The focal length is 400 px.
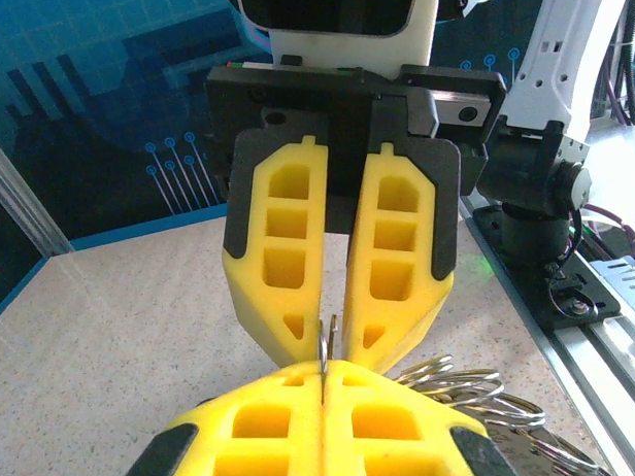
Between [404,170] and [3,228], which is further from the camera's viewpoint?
[3,228]

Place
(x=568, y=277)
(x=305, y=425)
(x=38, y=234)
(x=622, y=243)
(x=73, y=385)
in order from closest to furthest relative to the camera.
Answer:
(x=305, y=425), (x=568, y=277), (x=622, y=243), (x=73, y=385), (x=38, y=234)

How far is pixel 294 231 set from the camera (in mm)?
110

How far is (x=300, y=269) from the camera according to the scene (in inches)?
4.19

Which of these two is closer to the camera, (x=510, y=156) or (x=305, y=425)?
(x=305, y=425)

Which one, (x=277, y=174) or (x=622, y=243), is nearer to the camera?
(x=277, y=174)

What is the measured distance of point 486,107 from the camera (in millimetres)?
131

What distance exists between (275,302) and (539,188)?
1.020 ft

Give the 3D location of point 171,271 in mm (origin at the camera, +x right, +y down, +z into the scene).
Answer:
(-216, 50, 593)

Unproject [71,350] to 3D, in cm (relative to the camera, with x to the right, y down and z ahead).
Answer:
(-31.0, 14.2, 50.1)

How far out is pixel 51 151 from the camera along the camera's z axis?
693 mm

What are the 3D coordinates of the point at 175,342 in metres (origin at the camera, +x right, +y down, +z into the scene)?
(-0.165, 0.122, 0.467)

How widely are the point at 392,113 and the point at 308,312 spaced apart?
62 mm

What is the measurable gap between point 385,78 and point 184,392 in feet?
1.233

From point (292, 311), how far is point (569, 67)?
13.31 inches

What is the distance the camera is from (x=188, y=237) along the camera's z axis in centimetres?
66.6

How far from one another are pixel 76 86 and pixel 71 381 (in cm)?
45.6

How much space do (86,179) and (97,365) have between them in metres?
0.398

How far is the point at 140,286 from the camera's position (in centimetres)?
58.1

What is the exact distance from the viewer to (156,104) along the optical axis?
651mm

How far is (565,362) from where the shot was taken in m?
0.329

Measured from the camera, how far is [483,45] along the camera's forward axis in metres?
0.586

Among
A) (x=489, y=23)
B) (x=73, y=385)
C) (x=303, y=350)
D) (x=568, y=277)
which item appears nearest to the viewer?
(x=303, y=350)
